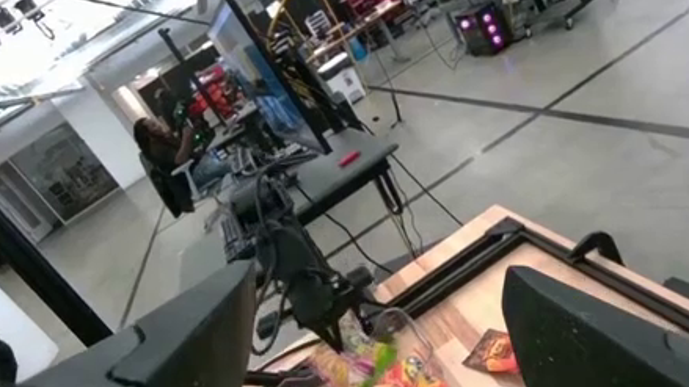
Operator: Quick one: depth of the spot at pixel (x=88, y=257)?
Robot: approximately 519.0 centimeters
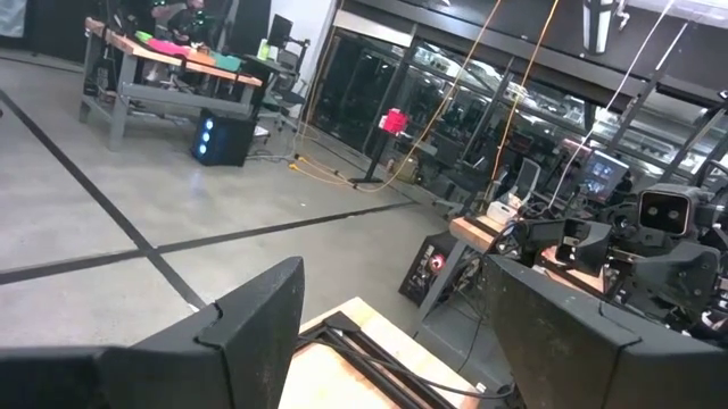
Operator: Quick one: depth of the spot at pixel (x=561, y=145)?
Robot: approximately 400.3 centimeters
